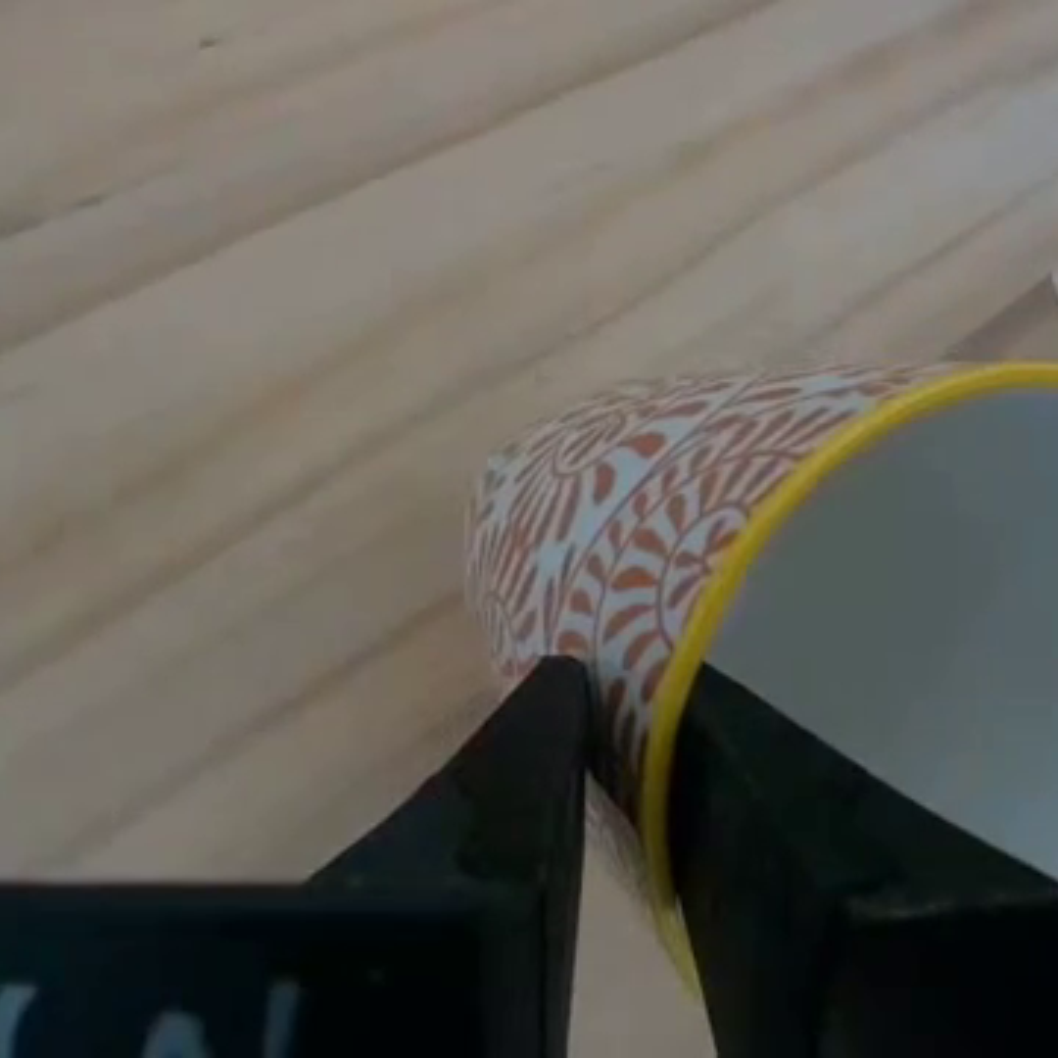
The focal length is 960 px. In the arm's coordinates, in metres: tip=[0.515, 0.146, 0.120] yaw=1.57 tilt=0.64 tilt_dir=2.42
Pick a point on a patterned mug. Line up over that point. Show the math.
Patterned mug: pixel (936, 542)
Spot straight below the gripper: (353, 678)
Error right in the picture ≈ 0.053 m
Error up in the picture ≈ 0.022 m
Picture right, in the arm's axes = (cos(yaw), sin(yaw)) = (cos(1.57), sin(1.57)) = (0.001, 1.000)
Picture up, in the arm's axes = (-sin(yaw), cos(yaw)) = (-1.000, 0.001)
Move = error right * picture right + error up * picture up = 0.053 * (0.001, 1.000) + 0.022 * (-1.000, 0.001) = (-0.022, 0.053) m
Goal = tip + move = (0.515, 0.146) + (-0.022, 0.053) = (0.493, 0.199) m
Distance to move = sqrt((-0.022)^2 + 0.053^2) = 0.057 m
Lined up to begin with (within 0.02 m)? 0.057 >= 0.02, so no
